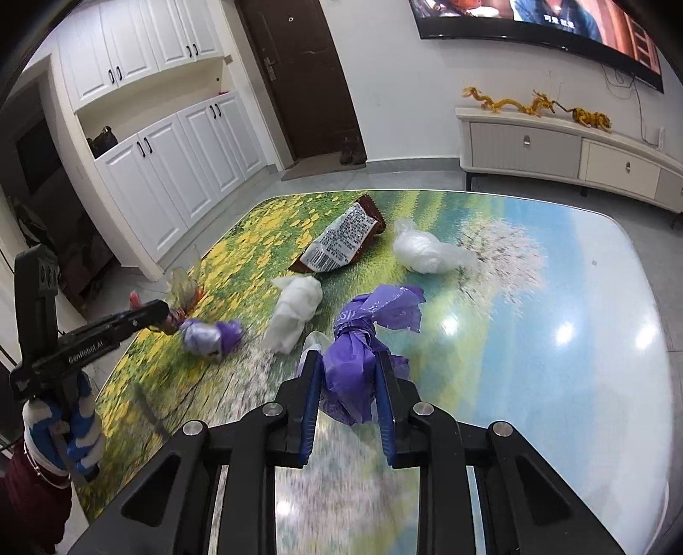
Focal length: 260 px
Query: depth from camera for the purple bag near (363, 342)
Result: 11.6 cm
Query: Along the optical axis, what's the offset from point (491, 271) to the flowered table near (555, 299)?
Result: -4.2 cm
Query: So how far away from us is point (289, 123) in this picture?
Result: 219.2 cm
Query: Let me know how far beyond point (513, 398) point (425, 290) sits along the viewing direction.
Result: 8.5 cm
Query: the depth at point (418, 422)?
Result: 7.0 cm
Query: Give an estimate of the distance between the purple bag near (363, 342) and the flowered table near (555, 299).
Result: 16.7 cm
